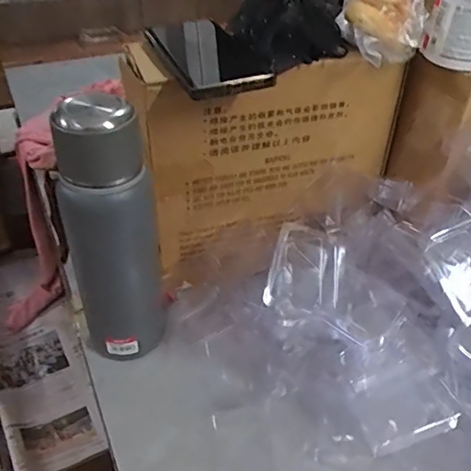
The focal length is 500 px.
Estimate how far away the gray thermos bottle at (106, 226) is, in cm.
46.3
